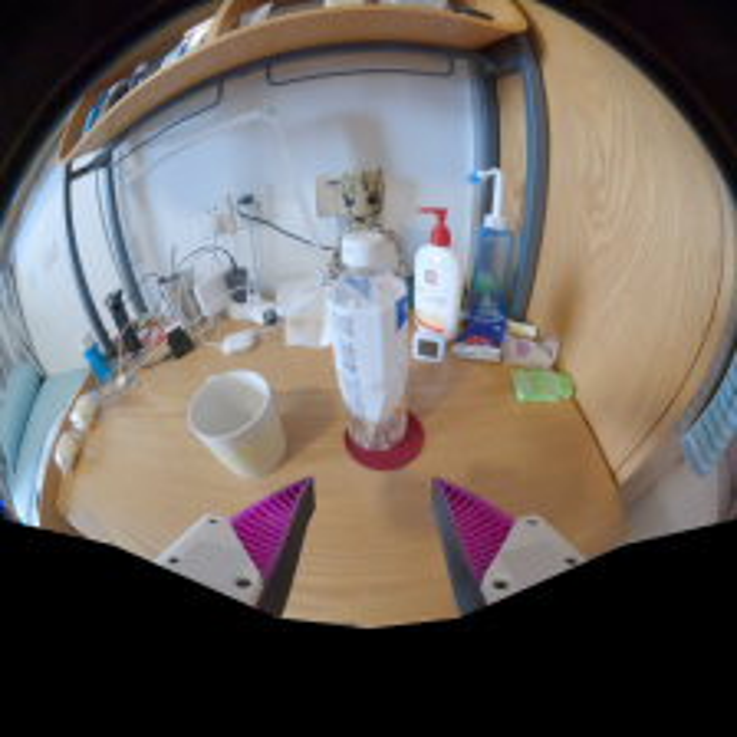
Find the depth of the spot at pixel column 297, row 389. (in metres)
0.368
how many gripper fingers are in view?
two
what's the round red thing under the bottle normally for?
protecting the table from drinks
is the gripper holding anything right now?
no
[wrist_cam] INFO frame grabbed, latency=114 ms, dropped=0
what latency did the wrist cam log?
114 ms
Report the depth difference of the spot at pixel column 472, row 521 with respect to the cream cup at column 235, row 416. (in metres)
-0.201
